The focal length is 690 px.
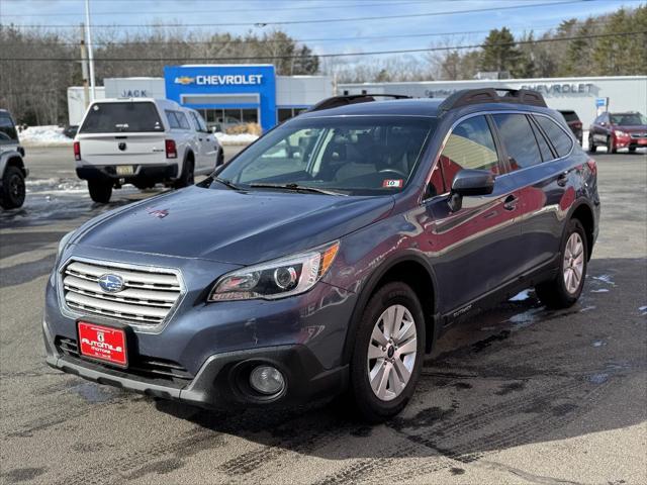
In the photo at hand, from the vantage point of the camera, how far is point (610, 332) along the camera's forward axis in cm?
536

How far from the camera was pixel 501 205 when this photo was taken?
4.73 metres

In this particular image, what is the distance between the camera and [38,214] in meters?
12.8

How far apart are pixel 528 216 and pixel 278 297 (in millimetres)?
2610

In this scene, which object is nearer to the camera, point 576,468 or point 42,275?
point 576,468

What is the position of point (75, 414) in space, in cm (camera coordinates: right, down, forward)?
(-141, 98, 394)

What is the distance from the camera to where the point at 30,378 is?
4547mm

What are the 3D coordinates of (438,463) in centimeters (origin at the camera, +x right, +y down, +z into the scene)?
(55, 106, 333)

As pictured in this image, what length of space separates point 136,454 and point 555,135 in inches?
170

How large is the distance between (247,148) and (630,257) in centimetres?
514

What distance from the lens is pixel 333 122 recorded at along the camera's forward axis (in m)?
4.96

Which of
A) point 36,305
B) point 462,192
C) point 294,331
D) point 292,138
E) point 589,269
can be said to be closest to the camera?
point 294,331

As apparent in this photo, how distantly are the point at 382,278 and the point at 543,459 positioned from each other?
1182 millimetres

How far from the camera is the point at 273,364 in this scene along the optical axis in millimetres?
3141

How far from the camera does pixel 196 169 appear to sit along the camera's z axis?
1571 cm

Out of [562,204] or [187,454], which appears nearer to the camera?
[187,454]

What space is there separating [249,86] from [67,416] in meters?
54.4

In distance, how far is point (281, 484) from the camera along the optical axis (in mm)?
3131

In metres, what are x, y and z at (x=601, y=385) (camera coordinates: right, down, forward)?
(1.73, 0.89, 4.30)

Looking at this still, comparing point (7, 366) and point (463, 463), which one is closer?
point (463, 463)

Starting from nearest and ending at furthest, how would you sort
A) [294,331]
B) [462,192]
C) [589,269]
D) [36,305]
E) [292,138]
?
[294,331], [462,192], [292,138], [36,305], [589,269]

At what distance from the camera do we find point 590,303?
20.3 ft

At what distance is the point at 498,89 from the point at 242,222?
2895 millimetres
